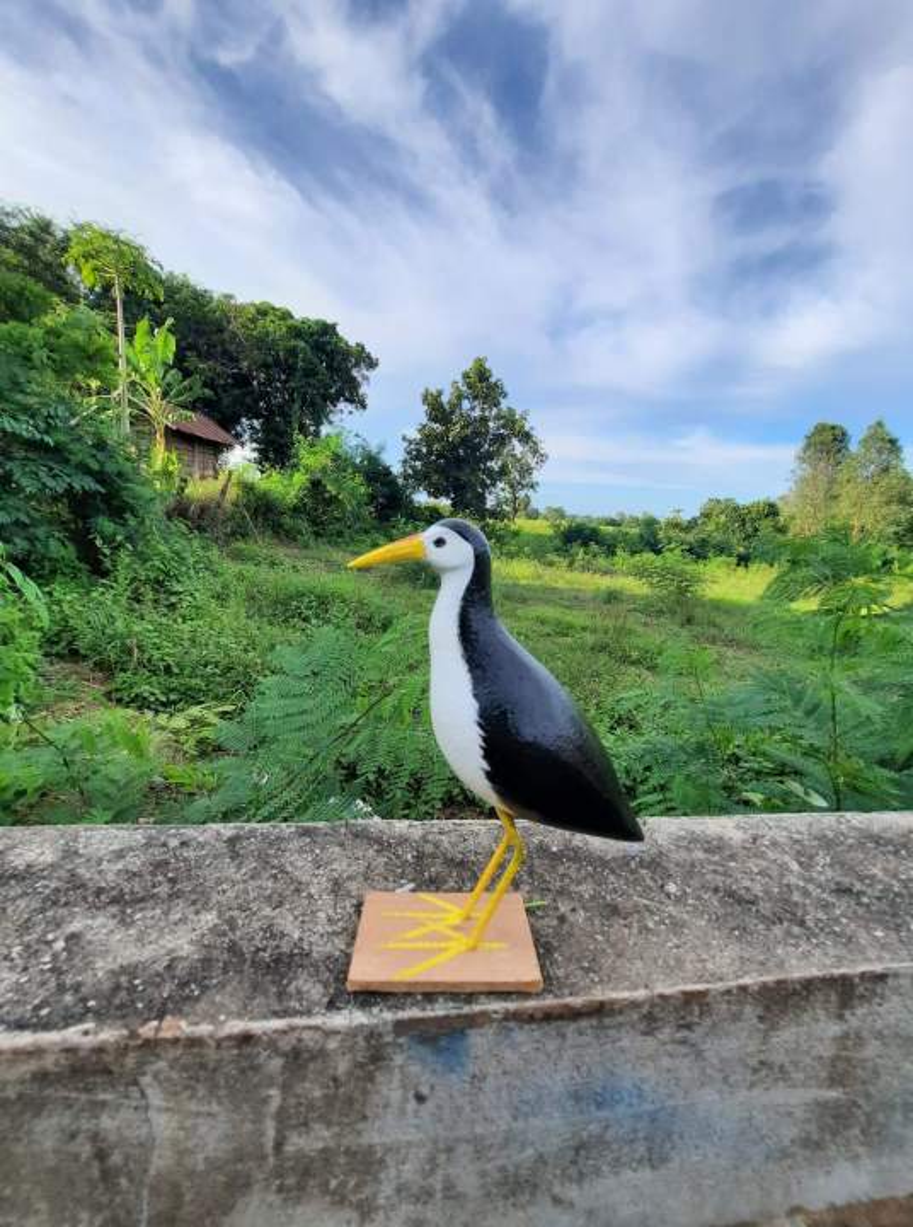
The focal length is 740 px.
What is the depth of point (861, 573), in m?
2.07
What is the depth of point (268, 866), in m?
1.43
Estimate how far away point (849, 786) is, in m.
1.96
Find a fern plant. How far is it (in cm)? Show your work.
Pixel: (334, 735)
Edge pixels: (188, 817), (426, 687)
Apparent size = sqrt((426 - 188)**2 + (817 - 687)**2) = 271 px
True size ~ 70.0 cm
Distance from the camera = focal length * true size / apparent size = 740 * 70.0 / 271 = 191.1 cm
